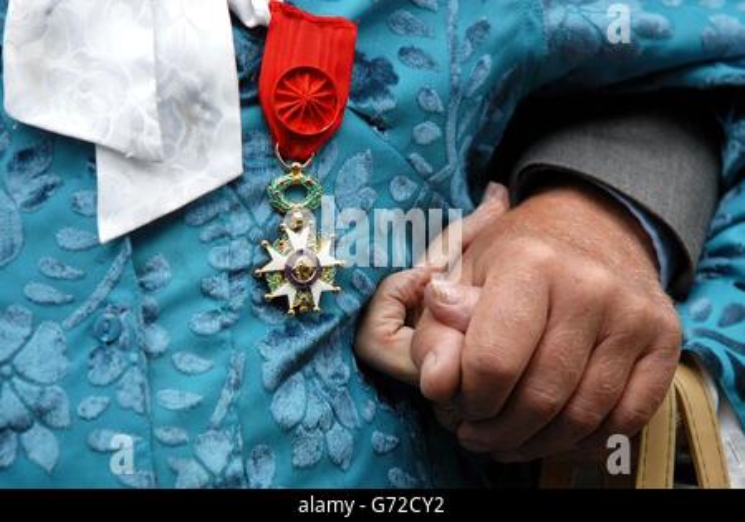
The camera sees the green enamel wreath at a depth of 72 centimetres.
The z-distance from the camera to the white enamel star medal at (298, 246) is 71 centimetres.
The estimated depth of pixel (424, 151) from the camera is 75 centimetres.
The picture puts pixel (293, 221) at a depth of 71 centimetres.
